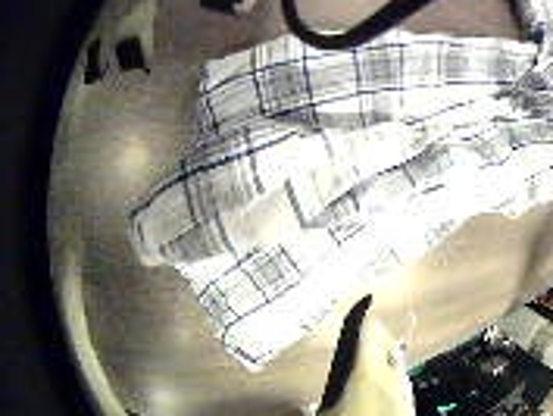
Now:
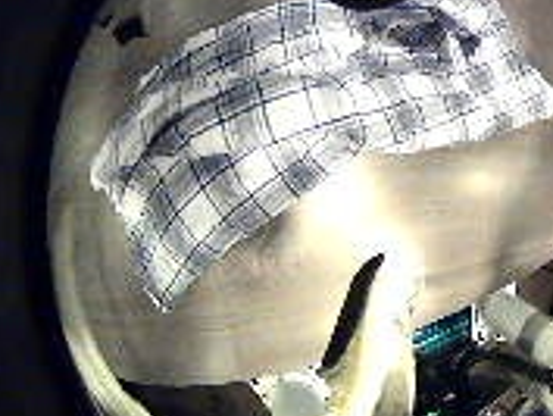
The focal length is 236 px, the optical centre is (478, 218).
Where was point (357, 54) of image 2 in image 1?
[494, 116]
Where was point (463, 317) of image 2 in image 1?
hidden
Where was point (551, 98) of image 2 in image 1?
out of view
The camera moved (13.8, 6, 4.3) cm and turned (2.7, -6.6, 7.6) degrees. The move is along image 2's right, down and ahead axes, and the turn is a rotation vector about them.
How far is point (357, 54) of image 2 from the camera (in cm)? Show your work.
Match in image 1: (494, 116)
Lens distortion: too large to triangulate
Depth ≈ 17.3 cm
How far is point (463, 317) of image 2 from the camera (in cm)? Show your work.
Match in image 1: hidden, so can't triangulate
Depth ≈ 50.6 cm
